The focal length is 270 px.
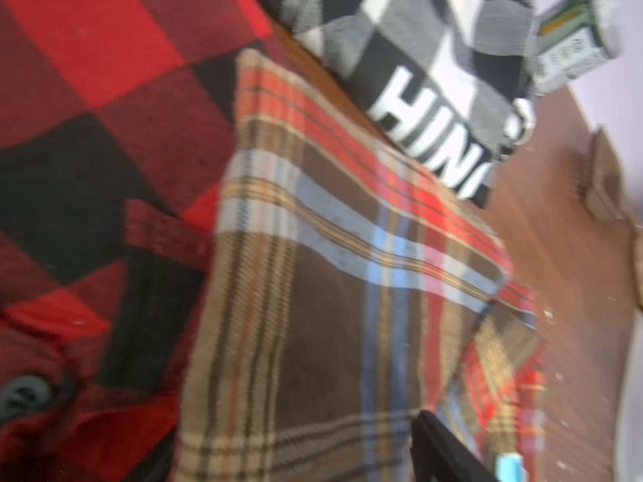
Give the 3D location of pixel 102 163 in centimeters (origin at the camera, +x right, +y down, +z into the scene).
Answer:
(-6.6, -2.2, 7.8)

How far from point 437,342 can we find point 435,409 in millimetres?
29

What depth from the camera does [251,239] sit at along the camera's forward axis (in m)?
0.065

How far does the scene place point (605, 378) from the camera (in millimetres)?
351

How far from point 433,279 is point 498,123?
4.85 inches

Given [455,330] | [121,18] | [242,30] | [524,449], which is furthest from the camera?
[524,449]

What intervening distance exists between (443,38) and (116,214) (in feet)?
0.591

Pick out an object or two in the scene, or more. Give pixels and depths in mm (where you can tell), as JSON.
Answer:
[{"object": "brown-orange plaid shirt", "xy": [317, 313]}, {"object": "red-black check shirt", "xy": [45, 146], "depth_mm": 71}]

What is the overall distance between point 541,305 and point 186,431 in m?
0.339

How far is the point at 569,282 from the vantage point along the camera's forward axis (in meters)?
0.324

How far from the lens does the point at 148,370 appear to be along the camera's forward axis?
7.7 centimetres

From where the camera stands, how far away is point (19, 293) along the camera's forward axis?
66mm

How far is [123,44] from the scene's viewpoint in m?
0.084

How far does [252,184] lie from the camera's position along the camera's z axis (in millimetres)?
67

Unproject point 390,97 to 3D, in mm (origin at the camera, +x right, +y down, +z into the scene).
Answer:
(38, -74, 153)

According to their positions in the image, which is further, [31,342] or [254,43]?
[254,43]

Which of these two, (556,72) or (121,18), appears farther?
(556,72)

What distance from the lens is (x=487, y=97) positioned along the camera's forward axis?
0.586ft
